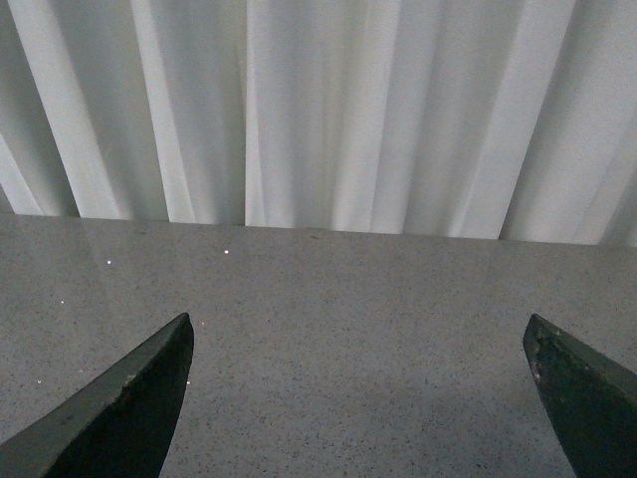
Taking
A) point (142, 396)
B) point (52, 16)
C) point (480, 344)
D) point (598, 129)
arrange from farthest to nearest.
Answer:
point (598, 129) > point (52, 16) > point (480, 344) > point (142, 396)

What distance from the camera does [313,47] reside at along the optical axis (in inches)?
21.06

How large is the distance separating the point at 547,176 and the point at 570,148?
0.170ft

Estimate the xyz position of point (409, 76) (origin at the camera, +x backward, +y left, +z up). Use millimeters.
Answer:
(-533, -123, 227)

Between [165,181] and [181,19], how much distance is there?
0.790 feet

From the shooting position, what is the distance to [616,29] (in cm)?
48.8

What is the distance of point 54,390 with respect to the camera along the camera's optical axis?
39.0cm

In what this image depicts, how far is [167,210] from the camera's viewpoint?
2.276 feet

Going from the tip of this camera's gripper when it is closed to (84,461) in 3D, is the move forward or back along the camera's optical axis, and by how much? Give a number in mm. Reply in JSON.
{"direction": "back", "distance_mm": 41}

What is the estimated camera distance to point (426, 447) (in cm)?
35.1

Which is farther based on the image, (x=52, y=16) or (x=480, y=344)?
(x=52, y=16)

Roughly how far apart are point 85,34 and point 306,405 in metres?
0.55

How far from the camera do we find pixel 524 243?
26.45 inches

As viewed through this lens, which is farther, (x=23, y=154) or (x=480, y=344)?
(x=23, y=154)

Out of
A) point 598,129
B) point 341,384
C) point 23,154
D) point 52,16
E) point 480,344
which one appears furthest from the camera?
point 23,154

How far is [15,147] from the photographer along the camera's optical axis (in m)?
0.61

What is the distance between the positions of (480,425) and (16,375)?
0.47 metres

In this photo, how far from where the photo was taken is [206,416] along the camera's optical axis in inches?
14.63

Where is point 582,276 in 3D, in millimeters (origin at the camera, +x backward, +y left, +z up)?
(-590, -397, -47)

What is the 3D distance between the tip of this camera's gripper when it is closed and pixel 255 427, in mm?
308

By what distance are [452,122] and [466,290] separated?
0.24 meters

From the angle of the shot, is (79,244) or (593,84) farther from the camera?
(79,244)

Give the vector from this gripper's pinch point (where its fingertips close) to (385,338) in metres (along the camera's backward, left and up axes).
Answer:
(-0.365, -0.071, -0.088)

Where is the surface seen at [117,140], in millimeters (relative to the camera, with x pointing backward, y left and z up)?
(-619, 314, 163)

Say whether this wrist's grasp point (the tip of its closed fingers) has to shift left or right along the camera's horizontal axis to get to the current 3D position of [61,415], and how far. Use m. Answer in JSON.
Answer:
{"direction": "left", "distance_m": 0.051}

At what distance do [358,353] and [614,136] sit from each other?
475 millimetres

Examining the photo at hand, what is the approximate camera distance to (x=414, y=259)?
2.029 feet
